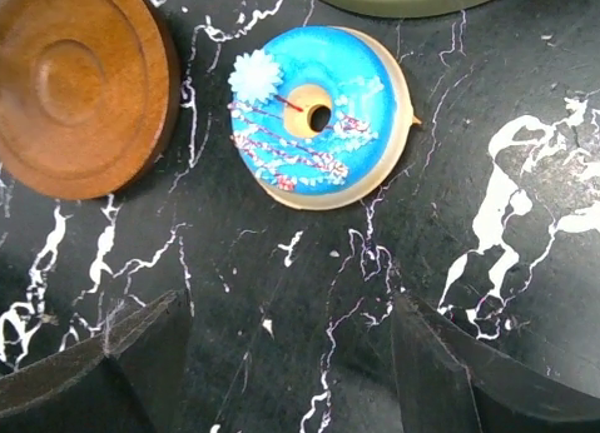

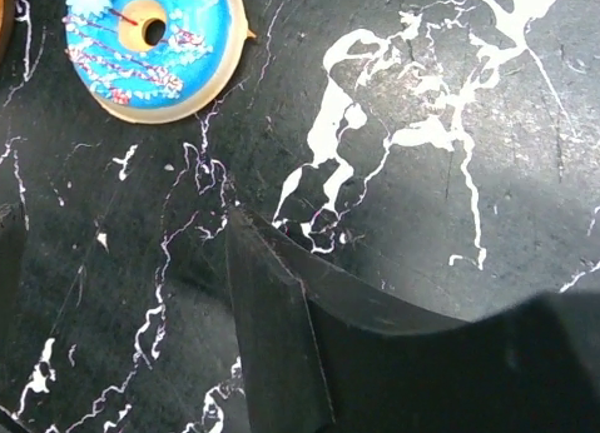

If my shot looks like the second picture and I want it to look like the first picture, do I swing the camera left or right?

left

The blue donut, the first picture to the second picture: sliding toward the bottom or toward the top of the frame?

toward the top

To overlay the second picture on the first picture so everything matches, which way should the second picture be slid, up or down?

down

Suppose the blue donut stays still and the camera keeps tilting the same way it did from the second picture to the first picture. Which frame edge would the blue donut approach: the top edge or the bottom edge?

the bottom edge

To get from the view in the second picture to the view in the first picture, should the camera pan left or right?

left

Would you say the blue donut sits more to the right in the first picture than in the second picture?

yes

